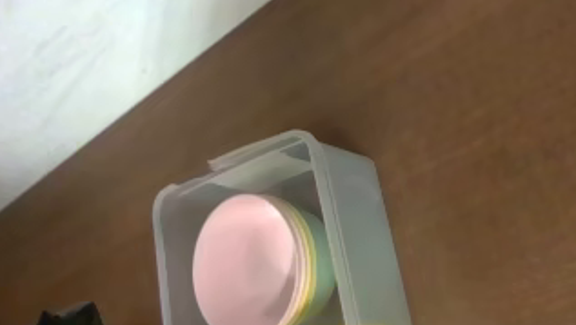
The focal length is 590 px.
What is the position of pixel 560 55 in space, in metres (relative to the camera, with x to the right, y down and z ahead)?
(0.201, -0.079, 0.407)

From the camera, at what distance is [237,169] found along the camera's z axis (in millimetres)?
505

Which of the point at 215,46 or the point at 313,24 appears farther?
the point at 215,46

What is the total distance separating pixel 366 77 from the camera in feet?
1.725

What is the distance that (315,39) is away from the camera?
22.50 inches

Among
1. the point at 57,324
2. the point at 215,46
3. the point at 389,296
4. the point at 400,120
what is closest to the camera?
the point at 57,324

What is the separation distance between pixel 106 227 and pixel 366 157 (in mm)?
387

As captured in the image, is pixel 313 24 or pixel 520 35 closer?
pixel 520 35

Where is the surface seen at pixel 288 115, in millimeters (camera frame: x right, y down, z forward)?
(2, -47, 585)

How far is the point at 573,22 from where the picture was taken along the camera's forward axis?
402mm

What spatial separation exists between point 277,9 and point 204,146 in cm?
16.8

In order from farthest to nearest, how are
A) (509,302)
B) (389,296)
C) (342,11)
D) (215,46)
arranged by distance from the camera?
1. (215,46)
2. (342,11)
3. (389,296)
4. (509,302)

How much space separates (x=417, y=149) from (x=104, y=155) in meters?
0.452

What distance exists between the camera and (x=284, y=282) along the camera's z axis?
0.497 meters

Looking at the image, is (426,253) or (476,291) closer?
(476,291)

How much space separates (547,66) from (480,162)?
0.090m

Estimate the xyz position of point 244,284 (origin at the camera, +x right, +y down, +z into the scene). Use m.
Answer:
(-0.034, 0.102, 0.520)

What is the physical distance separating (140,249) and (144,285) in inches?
1.63

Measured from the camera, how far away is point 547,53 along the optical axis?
1.357 feet

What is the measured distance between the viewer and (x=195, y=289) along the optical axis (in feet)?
1.761

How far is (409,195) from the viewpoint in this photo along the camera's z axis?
48.5cm

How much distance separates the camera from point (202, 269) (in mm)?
538

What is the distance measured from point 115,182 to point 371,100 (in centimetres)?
38.1
